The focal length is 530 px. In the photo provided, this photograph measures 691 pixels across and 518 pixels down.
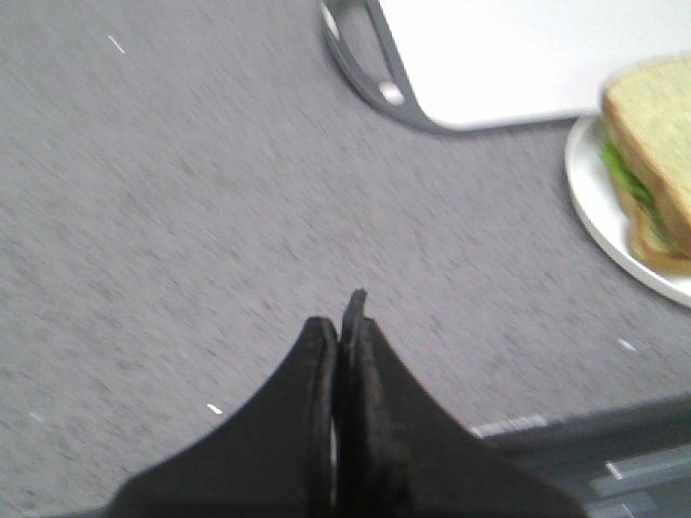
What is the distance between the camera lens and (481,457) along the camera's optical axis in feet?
0.222

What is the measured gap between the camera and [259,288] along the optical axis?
317mm

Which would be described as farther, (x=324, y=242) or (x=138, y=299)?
(x=324, y=242)

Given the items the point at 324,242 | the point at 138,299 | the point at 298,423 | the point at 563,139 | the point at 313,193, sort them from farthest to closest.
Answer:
the point at 563,139, the point at 313,193, the point at 324,242, the point at 138,299, the point at 298,423

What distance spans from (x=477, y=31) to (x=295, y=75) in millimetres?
167

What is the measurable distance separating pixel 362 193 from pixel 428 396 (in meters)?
0.282

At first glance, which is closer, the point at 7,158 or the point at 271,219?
the point at 271,219

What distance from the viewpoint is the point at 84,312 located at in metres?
0.306

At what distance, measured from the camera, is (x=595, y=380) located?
0.929 feet

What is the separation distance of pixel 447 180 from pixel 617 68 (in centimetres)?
19.2

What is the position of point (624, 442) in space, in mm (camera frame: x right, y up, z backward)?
(138, -104, -266)

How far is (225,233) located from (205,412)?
115 millimetres

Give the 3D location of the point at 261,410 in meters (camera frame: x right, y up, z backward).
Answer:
(-0.013, -0.026, -0.079)

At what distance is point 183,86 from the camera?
1.417 feet

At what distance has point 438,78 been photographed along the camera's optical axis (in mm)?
430

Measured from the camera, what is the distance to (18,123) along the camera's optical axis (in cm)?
40.4

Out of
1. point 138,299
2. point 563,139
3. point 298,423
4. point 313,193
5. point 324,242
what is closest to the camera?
point 298,423

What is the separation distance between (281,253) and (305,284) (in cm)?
2.8

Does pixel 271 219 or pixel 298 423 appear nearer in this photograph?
pixel 298 423

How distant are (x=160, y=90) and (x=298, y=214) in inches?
6.86

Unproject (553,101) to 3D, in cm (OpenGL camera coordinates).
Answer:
(16.0, 10.3, -41.3)

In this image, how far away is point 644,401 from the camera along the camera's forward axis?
277 millimetres

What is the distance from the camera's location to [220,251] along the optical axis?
333 mm
